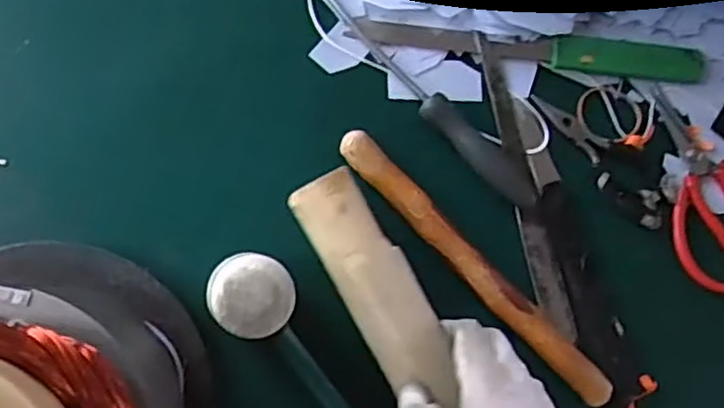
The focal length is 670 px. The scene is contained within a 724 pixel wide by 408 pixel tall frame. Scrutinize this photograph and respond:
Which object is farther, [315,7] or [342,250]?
[315,7]

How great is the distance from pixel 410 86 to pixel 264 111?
0.341 ft

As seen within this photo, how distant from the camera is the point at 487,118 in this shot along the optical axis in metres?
0.484

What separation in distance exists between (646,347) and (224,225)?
0.306 meters

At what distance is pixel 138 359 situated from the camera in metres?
0.387

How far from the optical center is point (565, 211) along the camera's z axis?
1.569 feet

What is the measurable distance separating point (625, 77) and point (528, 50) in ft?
0.256

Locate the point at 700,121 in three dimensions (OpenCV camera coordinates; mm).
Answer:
(254, -62, 506)

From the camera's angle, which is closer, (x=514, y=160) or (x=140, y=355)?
(x=140, y=355)

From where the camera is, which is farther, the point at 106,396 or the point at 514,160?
the point at 514,160

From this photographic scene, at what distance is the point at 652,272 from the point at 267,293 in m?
0.281

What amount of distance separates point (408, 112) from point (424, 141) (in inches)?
0.95

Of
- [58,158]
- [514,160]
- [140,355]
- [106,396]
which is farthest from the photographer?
[514,160]

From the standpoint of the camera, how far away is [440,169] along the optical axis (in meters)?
0.480

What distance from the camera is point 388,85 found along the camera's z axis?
1.569ft

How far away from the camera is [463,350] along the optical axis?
1.322 feet

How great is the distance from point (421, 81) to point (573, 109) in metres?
0.116

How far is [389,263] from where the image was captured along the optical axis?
0.418 m

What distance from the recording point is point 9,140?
0.432 meters

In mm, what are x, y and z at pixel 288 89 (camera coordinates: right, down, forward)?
(-51, -80, 469)

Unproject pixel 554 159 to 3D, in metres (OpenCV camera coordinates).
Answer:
(0.138, -0.032, 0.485)

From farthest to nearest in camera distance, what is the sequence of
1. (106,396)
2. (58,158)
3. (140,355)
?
1. (58,158)
2. (140,355)
3. (106,396)

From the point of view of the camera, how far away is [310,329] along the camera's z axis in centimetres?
44.1
